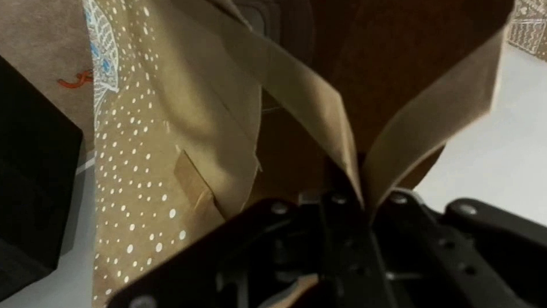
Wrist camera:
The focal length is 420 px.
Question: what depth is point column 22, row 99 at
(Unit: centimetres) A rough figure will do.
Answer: ~150 centimetres.

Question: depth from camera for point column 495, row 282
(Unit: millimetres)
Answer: ~86 millimetres.

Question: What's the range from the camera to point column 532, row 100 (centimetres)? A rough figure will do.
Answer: ~93 centimetres.

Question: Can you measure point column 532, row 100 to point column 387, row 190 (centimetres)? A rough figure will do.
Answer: ~98 centimetres.

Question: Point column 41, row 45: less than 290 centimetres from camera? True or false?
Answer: True.

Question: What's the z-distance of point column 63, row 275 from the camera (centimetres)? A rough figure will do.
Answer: ~131 centimetres.

